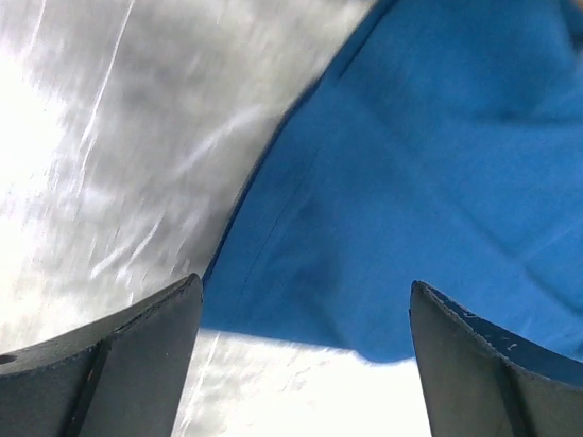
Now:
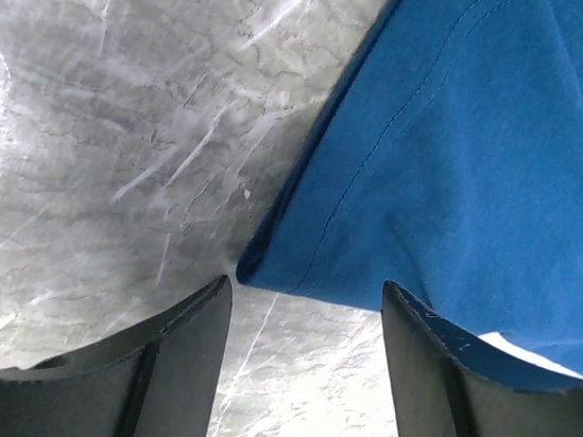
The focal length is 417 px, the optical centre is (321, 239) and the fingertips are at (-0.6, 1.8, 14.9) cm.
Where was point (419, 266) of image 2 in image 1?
[327, 311]
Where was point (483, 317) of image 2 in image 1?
[388, 346]
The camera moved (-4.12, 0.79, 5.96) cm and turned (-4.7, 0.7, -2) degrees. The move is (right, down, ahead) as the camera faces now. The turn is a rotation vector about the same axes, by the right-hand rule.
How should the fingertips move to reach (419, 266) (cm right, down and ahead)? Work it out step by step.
Same point in image 1: (327, 311)
Lens distortion: small
With the camera's turn undone = (327, 311) rotated by (4.7, -0.7, 2) degrees = (320, 276)
Disparity in x = 320 - 419 = -99 px
Pixels from centre = 320 - 321 = -1 px
Depth = (focal length · move right - pixels from centre · move ahead) / disparity = (417 · (-4.12) - (-1) · 5.96) / (-99) = (-1718.04 - (-5.96)) / (-99) = -1712.08 / (-99) = 17.3 cm
Right of the camera = (x - centre x) · depth / focal length = (419 - 321) · 17.3 / 417 = 4.1 cm
Down from the camera = (y - centre y) · depth / focal length = (266 - 239) · 17.3 / 417 = 1.1 cm
Offset = (right, down, depth) - fingertips = (4.1, 1.1, 17.3) - (-0.6, 1.8, 14.9) = (4.7, -0.7, 2.4) cm
Between the fingers? no
